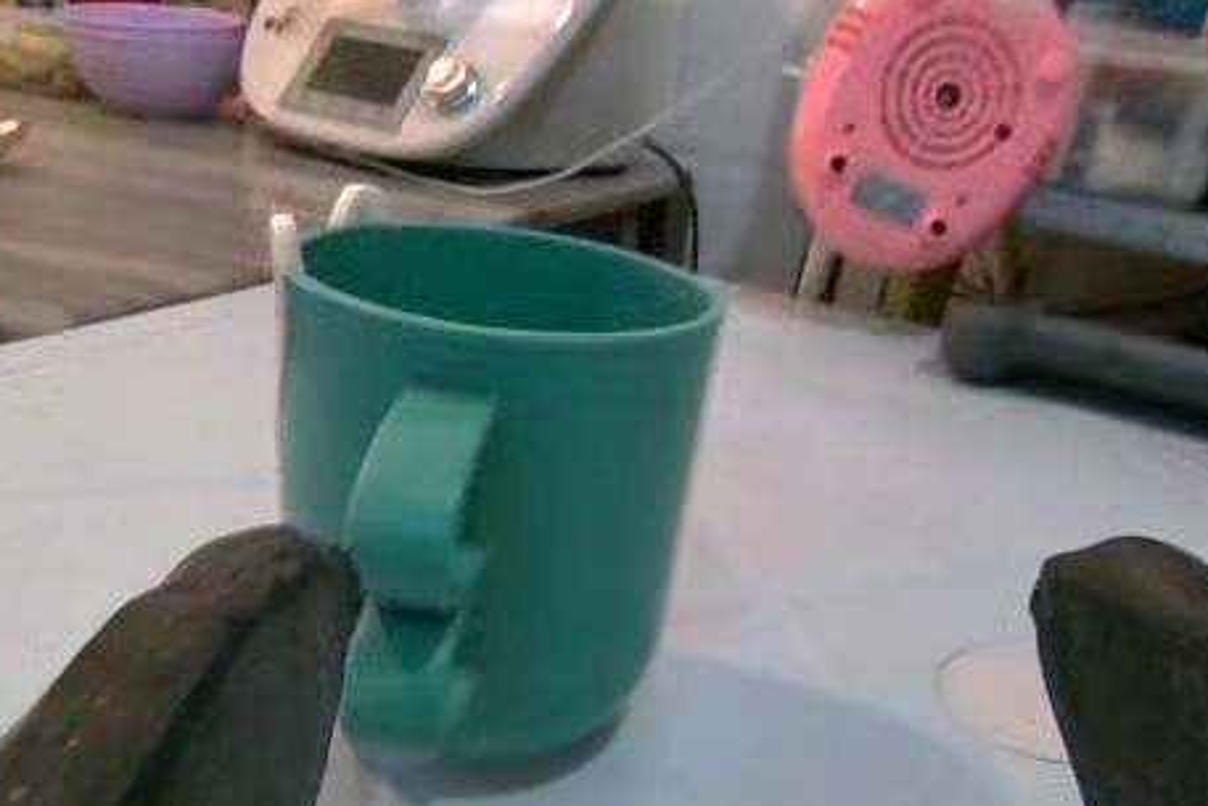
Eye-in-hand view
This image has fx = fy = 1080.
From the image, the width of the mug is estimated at 7.3 cm.
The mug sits 17.0 cm from the camera.
